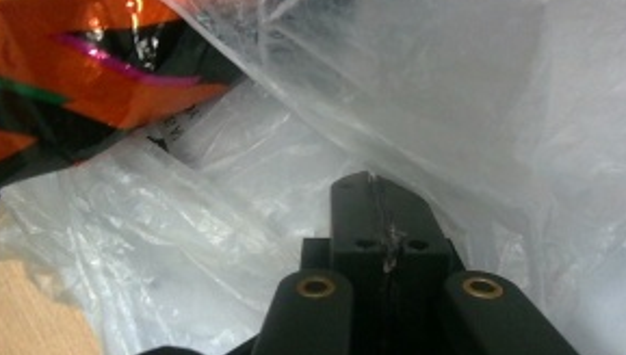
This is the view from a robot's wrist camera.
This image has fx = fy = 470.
In terms of distance from the camera, by what margin does pixel (308, 180) exceed pixel (375, 237)? In centimetres, please. Don't use digits. five centimetres
What distance is pixel (306, 306) from the camera at? In centimetres, please. Don't use digits. seven centimetres
Depth reading at the plastic bag seen at (540, 96)? In centimetres, please. Don't use digits. thirteen centimetres
How far is pixel (345, 182) from me, looking through this camera? In centimetres, please. Don't use digits. eleven centimetres
Is pixel (486, 117) in excess of 30 centimetres from the lens? no
i need the depth for pixel (490, 206)
In centimetres, please. Don't use digits. thirteen centimetres
What's the distance from my viewpoint to pixel (566, 265)? In centimetres, please. Don't use digits. thirteen centimetres
How far off is the plastic bag seen at (540, 96) from pixel (345, 182)? In centimetres, please. Don't use digits. seven centimetres
